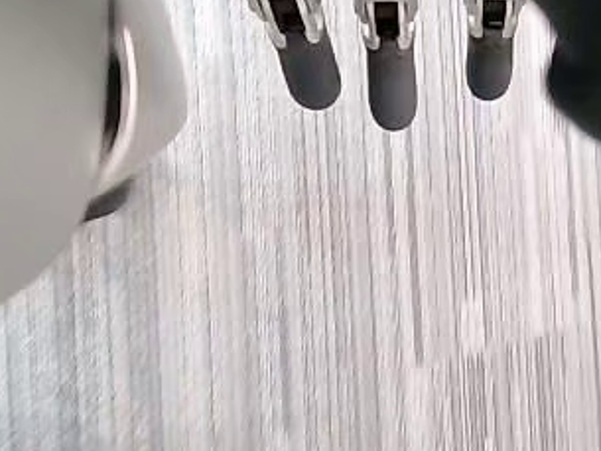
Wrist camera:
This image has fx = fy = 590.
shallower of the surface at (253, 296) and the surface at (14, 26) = The surface at (14, 26).
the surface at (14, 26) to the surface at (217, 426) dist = 19.2 inches.
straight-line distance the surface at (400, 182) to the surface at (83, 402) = 15.0 inches.
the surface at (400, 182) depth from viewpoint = 27.5 inches.
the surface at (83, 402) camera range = 22.3 inches.
